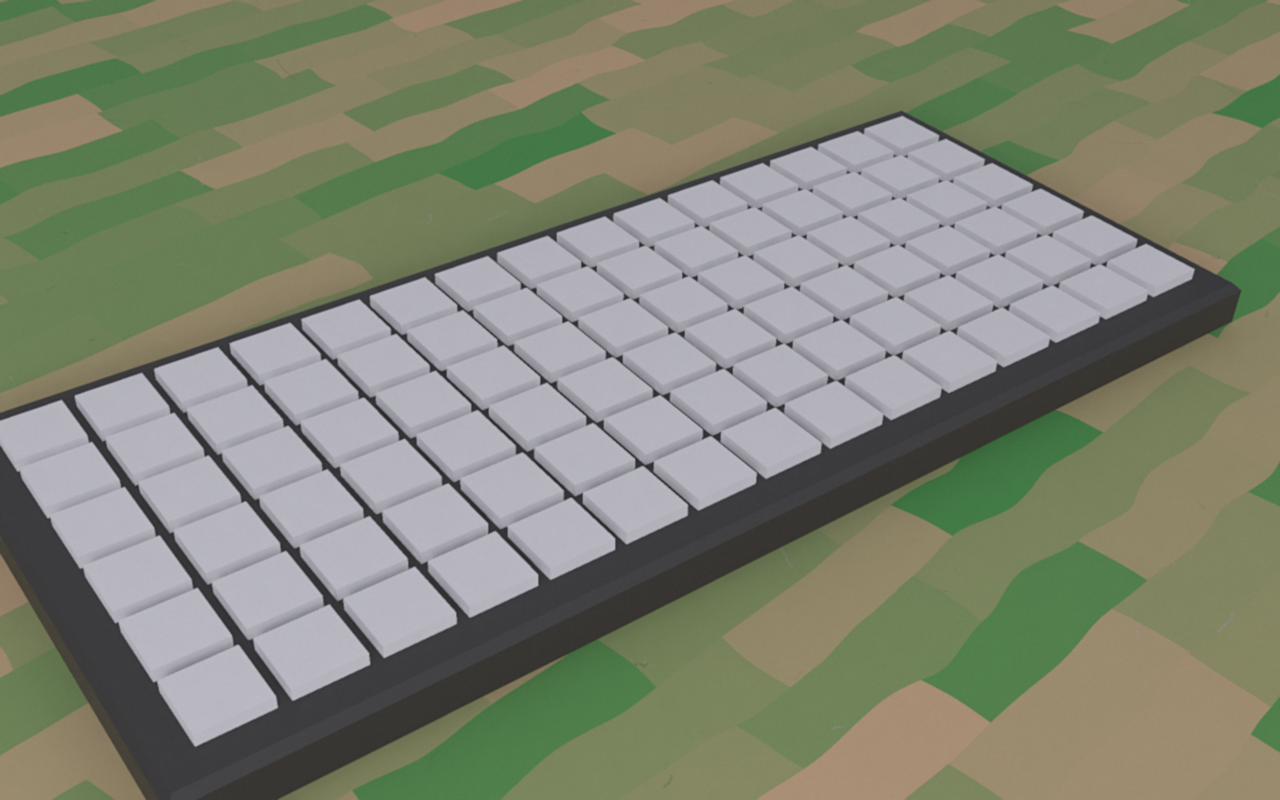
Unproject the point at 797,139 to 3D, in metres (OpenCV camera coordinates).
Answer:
(0.052, -0.085, 0.505)

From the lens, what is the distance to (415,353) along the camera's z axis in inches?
14.59

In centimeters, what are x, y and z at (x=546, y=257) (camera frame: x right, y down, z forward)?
(-2.5, -3.8, 40.8)

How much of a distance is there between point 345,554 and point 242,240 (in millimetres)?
163

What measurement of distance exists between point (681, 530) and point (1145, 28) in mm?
363

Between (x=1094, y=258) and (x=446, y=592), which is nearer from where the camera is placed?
(x=446, y=592)

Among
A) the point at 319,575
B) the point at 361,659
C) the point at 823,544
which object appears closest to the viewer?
the point at 361,659

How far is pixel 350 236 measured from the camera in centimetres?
44.8

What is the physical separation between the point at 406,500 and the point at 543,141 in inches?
7.89

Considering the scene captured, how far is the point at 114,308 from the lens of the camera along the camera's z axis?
1.359 feet

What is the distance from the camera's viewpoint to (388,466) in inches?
13.21

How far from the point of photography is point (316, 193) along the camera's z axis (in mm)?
468

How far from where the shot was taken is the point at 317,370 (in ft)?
1.194

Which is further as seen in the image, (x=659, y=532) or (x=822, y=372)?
(x=822, y=372)

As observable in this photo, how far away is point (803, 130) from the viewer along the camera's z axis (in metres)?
0.511

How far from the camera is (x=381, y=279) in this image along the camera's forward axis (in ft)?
1.409

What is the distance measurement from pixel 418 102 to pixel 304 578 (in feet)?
0.835

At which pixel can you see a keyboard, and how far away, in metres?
[549,442], 0.344 metres
